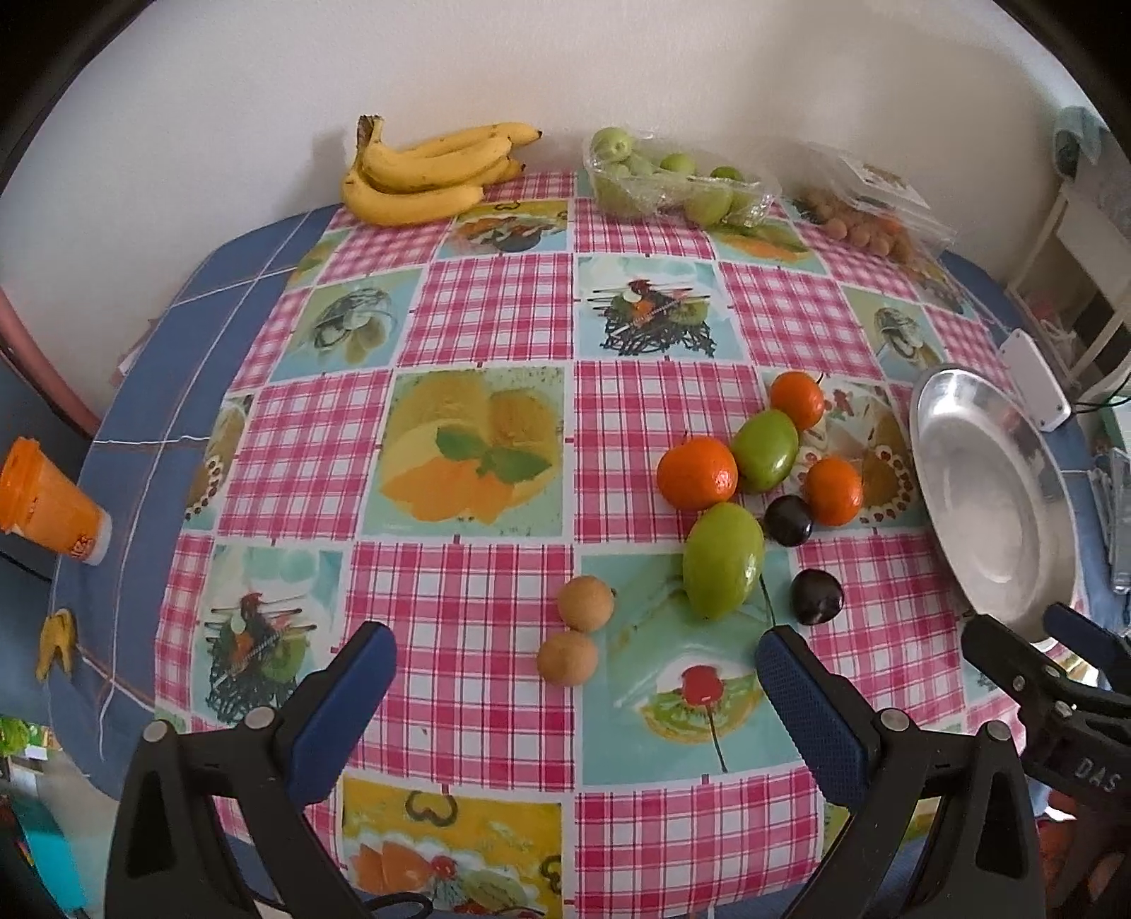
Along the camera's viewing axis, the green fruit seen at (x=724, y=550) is 18.2 cm out.
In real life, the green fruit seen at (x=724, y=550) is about 5.4 cm long.
